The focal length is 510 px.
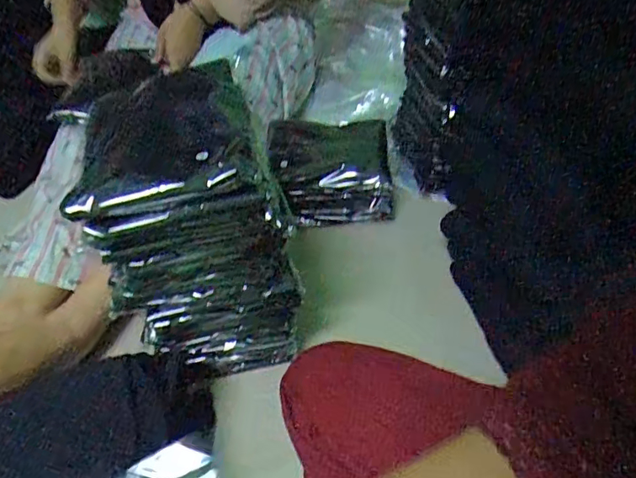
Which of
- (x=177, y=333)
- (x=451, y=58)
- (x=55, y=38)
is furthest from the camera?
(x=55, y=38)

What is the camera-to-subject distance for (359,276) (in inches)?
31.18

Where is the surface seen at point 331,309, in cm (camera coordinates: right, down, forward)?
(1.8, 10.0, 71.6)

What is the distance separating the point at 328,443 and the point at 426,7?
43.8 centimetres

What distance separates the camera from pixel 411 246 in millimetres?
793

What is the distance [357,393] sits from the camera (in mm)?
479

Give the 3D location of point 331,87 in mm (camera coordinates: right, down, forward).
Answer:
(28, -307, 1026)

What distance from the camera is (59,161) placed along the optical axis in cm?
80.9

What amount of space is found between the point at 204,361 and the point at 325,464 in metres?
0.23

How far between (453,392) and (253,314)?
0.737ft

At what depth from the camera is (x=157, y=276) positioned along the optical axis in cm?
48.5

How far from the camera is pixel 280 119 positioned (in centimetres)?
88.5

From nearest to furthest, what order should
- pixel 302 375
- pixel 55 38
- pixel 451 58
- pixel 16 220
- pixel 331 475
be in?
1. pixel 331 475
2. pixel 302 375
3. pixel 451 58
4. pixel 16 220
5. pixel 55 38

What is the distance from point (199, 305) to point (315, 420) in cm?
17.0

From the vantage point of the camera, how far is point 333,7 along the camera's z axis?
3.583 ft

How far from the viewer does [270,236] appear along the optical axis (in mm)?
482

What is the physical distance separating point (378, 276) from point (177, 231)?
0.42m

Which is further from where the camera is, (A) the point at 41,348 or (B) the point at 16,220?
(B) the point at 16,220

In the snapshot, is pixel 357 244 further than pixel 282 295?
Yes

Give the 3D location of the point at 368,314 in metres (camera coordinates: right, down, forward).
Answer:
(0.079, 0.118, 0.793)

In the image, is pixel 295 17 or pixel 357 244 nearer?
pixel 357 244

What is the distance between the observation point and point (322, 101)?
99.6 cm

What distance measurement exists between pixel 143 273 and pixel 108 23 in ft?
2.36
